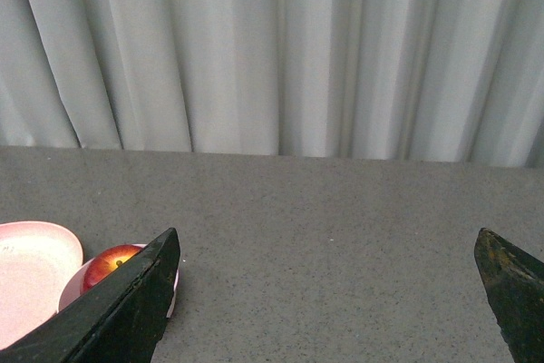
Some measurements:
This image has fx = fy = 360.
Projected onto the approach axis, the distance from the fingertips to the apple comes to 0.204 metres.
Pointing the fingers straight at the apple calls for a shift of 0.197 metres left and 0.217 metres down.
